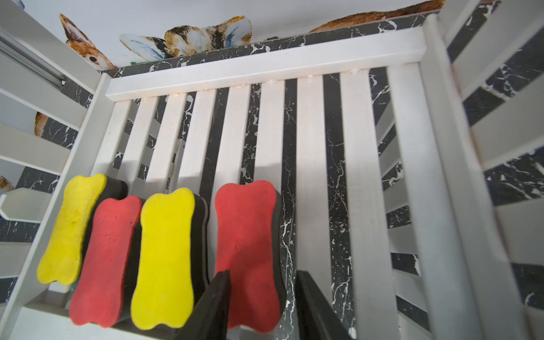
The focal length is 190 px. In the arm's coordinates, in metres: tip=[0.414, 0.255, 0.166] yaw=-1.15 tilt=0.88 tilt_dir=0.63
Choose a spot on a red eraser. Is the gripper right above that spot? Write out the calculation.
Red eraser: pixel (97, 303)
Where the gripper would land: (265, 280)
Error right in the image ≈ -0.098 m
Error up in the image ≈ -0.014 m
Image right, in the arm's axes = (cos(yaw), sin(yaw)) = (cos(-1.15), sin(-1.15)) = (0.408, -0.913)
Image up, in the arm's axes = (-sin(yaw), cos(yaw)) = (0.913, 0.408)
Move = error right × image right + error up × image up = -0.098 × (0.408, -0.913) + (-0.014) × (0.913, 0.408) = (-0.053, 0.084) m
New position = tip + move = (0.414, 0.255) + (-0.053, 0.084) = (0.361, 0.339) m
Length of the move = √((-0.053)² + 0.084²) = 0.099 m
Lined up (within 0.02 m)? 0.099 ≥ 0.02, so no
